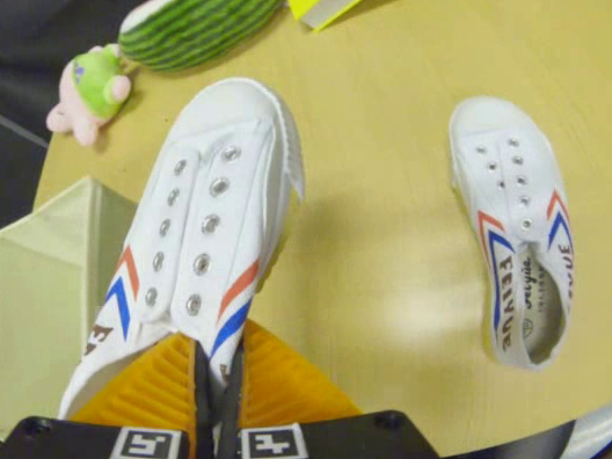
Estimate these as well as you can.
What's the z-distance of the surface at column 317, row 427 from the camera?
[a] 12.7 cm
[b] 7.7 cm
b
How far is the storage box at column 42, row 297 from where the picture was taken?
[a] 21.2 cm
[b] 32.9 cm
b
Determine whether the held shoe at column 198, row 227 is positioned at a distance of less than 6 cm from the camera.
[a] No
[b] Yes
a
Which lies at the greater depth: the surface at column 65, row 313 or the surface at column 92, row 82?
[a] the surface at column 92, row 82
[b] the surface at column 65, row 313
a
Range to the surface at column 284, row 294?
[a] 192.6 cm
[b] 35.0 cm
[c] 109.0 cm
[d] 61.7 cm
b
